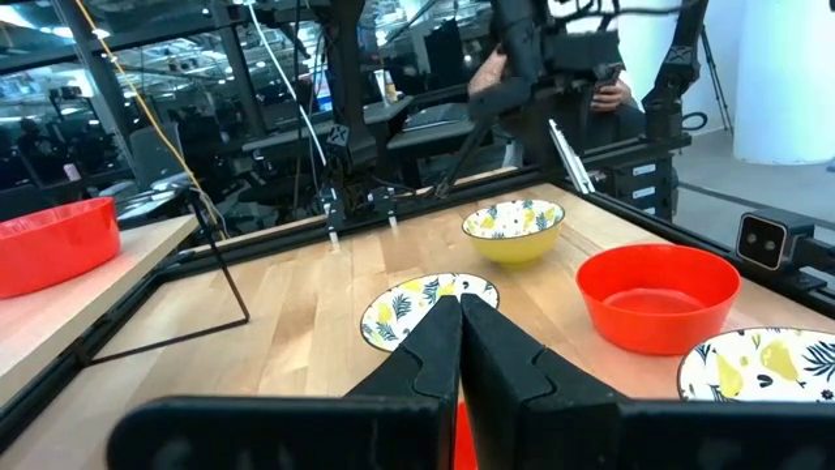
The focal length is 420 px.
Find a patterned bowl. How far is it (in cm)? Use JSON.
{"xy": [398, 308], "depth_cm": 40.2}
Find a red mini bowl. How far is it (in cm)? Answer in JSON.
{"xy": [659, 289], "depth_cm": 39.4}
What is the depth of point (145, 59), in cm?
300.6
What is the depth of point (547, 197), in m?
0.718
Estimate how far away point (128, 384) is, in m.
0.454
